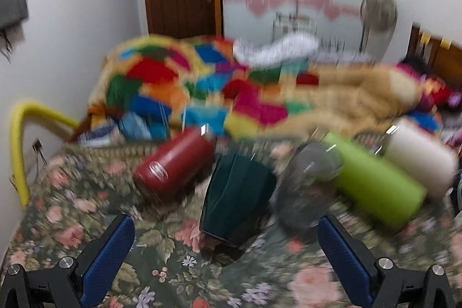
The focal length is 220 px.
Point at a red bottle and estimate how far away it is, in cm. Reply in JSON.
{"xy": [174, 167], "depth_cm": 26.3}
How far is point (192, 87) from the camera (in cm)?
70.8
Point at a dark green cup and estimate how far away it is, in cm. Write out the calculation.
Position in the image: (236, 197)
Endpoints: (220, 241), (254, 159)
Span in the image = sqrt((254 - 220)^2 + (241 - 159)^2) = 89 px
True span ≈ 9.0 cm
Distance = focal length * true span / span in the image = 220 * 9.0 / 89 = 22.2 cm
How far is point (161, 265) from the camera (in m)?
0.22
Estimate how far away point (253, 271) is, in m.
0.21
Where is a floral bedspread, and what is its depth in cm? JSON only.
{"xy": [225, 299], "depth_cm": 18.7}
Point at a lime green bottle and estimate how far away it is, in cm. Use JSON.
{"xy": [377, 181], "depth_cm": 21.9}
